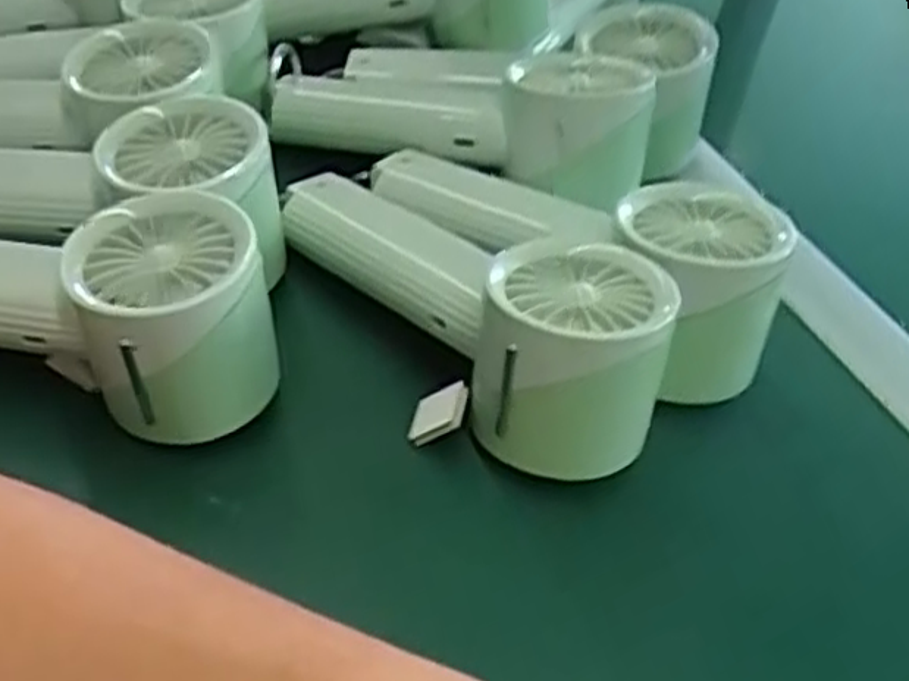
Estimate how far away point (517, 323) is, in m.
0.326
